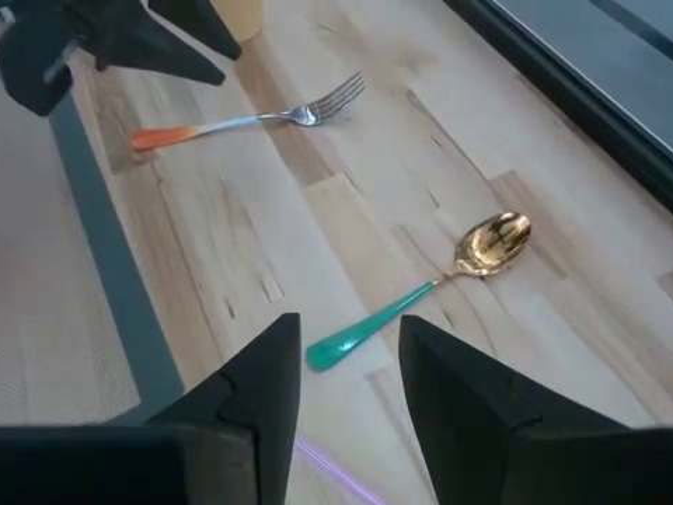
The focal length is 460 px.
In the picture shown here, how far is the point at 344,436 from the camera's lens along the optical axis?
0.253 m

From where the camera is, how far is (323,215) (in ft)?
1.080

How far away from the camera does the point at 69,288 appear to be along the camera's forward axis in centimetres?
30.3

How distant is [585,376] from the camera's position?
0.268 meters

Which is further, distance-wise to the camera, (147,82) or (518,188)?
(147,82)

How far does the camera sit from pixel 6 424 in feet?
0.843

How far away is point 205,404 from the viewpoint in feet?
0.203

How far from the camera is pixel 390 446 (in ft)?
0.820

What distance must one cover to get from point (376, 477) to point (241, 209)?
19.9cm

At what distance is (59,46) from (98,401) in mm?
206

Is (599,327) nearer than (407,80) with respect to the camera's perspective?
Yes

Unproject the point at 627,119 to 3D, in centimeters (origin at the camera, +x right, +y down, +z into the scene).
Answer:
(21.5, -9.8, 34.9)

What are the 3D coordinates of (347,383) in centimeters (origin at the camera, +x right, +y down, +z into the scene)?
(0.6, 7.7, 26.8)

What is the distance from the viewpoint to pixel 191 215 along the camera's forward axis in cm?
33.2

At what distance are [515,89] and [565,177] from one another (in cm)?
9.7

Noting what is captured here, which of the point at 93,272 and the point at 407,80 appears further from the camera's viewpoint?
the point at 407,80

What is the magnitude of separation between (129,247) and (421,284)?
0.207m

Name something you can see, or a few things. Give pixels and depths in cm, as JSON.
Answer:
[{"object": "orange handle", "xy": [161, 138], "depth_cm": 37.2}, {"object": "green handle", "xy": [366, 327], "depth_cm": 28.4}, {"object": "gold bowl", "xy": [494, 241], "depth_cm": 30.5}]
